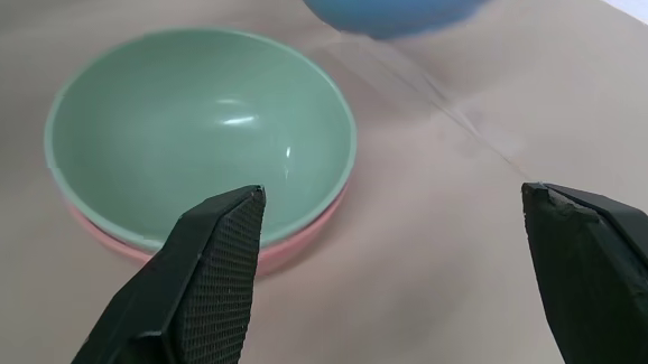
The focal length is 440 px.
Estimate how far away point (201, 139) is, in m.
0.264
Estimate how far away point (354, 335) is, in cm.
21.5
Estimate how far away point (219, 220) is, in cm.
7.7
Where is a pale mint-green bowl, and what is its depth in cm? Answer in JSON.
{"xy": [165, 149], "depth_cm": 25.1}
